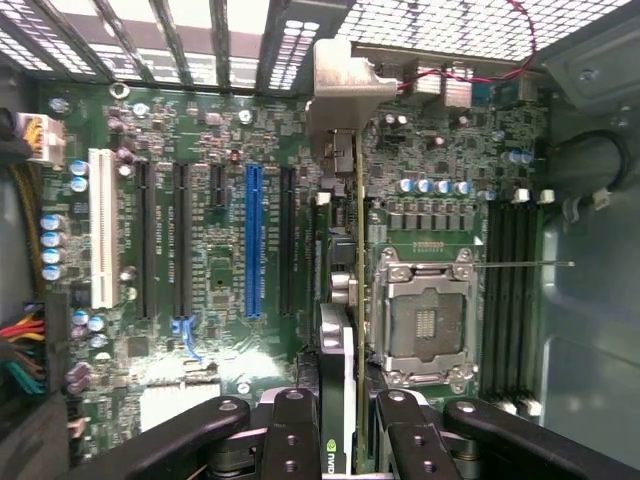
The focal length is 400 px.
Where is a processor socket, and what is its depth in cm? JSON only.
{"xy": [425, 320], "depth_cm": 26.5}
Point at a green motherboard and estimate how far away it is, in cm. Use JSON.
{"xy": [200, 130], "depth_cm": 23.0}
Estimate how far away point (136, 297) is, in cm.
22.8
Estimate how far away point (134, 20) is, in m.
0.150
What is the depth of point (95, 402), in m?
0.227
